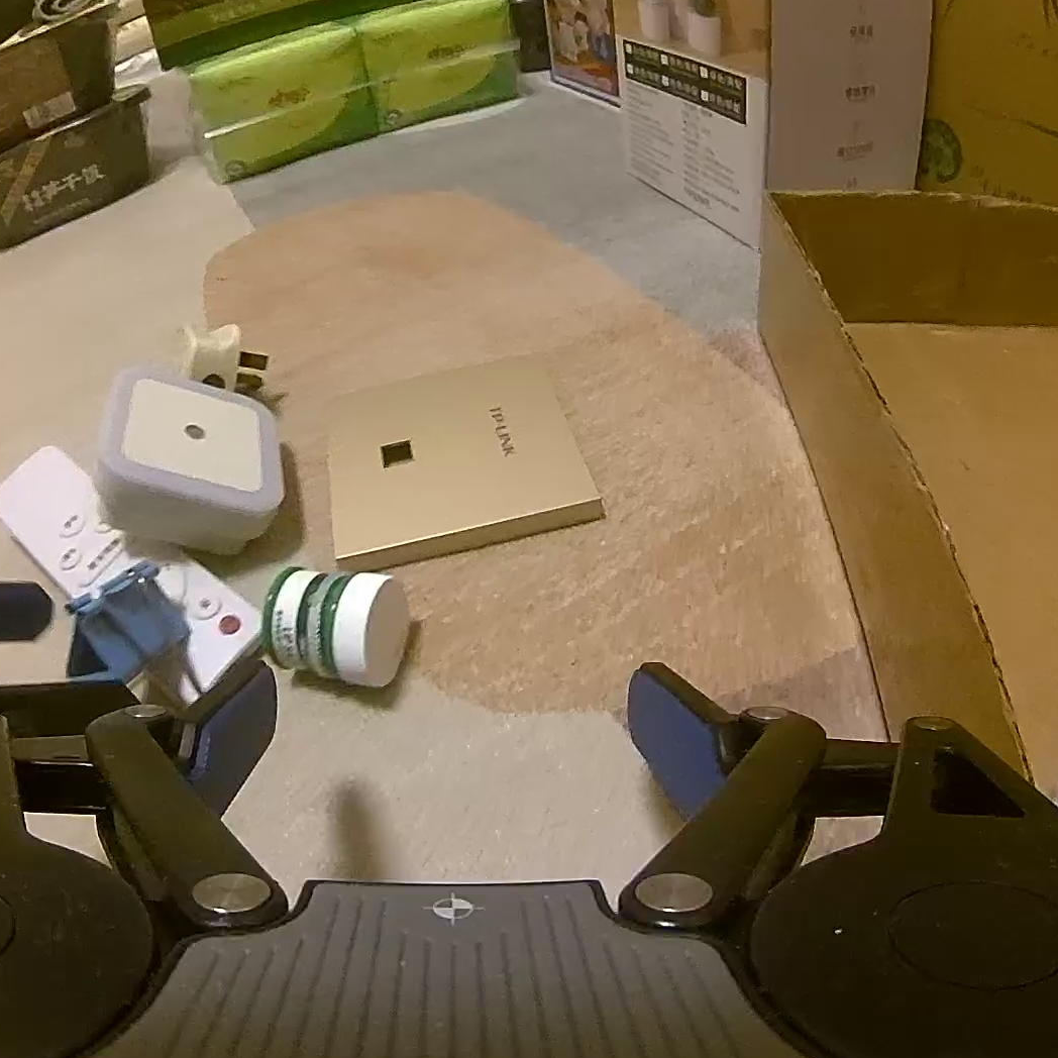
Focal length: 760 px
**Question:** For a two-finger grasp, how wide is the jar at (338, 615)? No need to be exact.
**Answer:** About 4 centimeters across.

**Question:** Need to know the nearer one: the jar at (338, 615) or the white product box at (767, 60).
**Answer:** The jar is closer to the camera.

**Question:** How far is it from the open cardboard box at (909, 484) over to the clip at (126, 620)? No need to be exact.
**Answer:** approx 21 centimeters

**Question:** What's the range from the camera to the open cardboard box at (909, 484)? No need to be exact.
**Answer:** Somewhere near 15 centimeters.

